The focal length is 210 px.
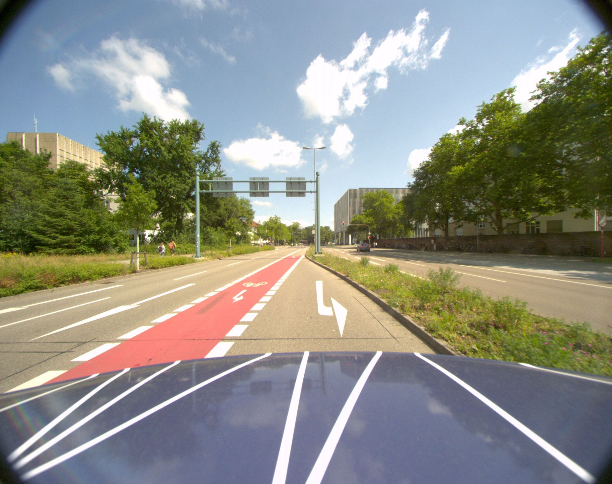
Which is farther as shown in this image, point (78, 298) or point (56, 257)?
point (56, 257)

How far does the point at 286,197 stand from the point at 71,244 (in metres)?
18.5

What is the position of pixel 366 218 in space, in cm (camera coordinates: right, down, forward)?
(1513, -673, 5471)

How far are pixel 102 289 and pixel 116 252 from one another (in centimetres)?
1456

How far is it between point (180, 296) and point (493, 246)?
32752mm

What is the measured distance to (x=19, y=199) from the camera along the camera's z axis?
22617mm

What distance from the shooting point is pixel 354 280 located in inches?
303

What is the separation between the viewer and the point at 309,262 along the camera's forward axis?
1746 cm

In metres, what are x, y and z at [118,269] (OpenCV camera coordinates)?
(-9.42, 1.23, 10.72)

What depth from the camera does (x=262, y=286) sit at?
328 inches

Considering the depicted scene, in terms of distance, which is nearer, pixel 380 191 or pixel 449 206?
pixel 449 206

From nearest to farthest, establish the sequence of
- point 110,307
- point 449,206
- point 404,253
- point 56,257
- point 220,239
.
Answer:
point 110,307 < point 56,257 < point 449,206 < point 404,253 < point 220,239

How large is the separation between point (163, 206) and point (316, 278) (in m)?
27.1

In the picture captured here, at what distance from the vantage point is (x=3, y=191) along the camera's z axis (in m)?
17.5

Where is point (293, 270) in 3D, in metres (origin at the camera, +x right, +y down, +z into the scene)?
(-0.83, 1.52, 12.77)

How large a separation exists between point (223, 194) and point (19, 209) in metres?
22.3

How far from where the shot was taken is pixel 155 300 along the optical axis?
21.8 feet

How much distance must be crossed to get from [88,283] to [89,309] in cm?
484

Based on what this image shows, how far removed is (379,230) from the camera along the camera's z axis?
58631 millimetres

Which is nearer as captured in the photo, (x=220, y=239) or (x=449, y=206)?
(x=449, y=206)

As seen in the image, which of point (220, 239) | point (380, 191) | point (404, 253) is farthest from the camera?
point (380, 191)

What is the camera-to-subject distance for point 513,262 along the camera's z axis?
16447 millimetres

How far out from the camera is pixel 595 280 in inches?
383
